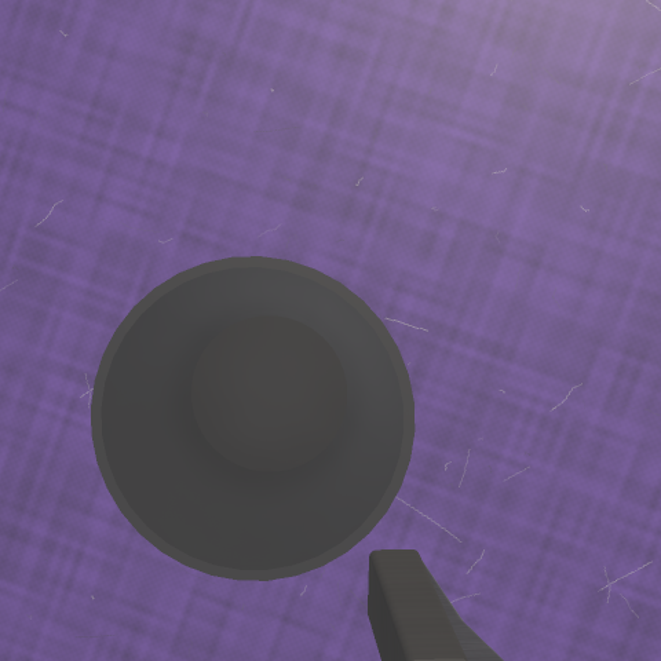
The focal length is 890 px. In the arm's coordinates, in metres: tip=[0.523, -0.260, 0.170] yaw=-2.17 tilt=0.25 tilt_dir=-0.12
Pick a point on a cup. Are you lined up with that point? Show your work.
Cup: at (252, 419)
Spot straight below the gripper: (255, 432)
Error right in the image ≈ -0.001 m
Error up in the image ≈ 0.004 m
Image right, in the arm's axes = (cos(yaw), sin(yaw)) = (cos(-2.17), sin(-2.17)) = (-0.564, -0.826)
Image up, in the arm's axes = (-sin(yaw), cos(yaw)) = (0.826, -0.564)
Move = error right × image right + error up × image up = -0.001 × (-0.564, -0.826) + 0.004 × (0.826, -0.564) = (0.004, -0.001) m
Goal = tip + move = (0.523, -0.260) + (0.004, -0.001) = (0.527, -0.261) m
Distance to move = √(0.004² + (-0.001)²) = 0.004 m
Lined up (within 0.02 m)? 0.004 < 0.02, so yes
